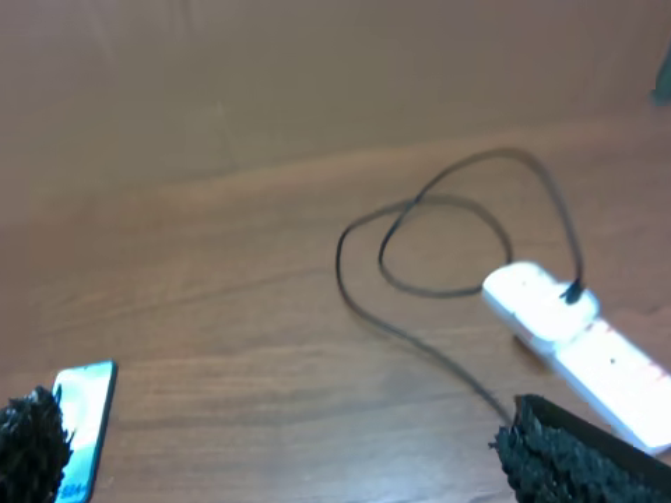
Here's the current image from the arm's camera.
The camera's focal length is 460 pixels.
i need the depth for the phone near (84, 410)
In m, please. 0.474 m
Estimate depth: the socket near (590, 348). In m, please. 0.440 m
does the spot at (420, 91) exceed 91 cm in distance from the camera Nope
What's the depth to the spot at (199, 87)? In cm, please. 68.4 cm
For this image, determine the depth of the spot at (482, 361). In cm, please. 47.3 cm
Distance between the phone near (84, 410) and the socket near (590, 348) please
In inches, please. 20.4 in
